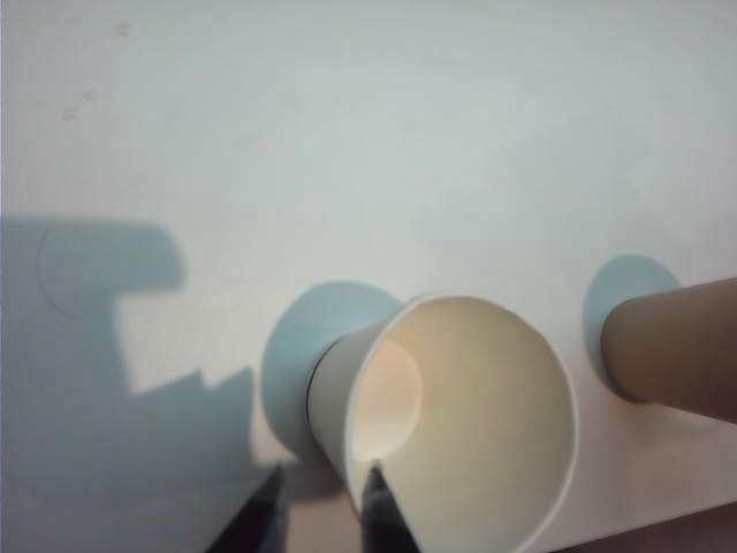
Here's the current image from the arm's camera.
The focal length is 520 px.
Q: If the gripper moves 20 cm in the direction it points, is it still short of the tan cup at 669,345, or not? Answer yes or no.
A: no
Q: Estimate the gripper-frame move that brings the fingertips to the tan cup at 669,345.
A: right by 13.2 cm, down by 5.4 cm and forward by 11.8 cm
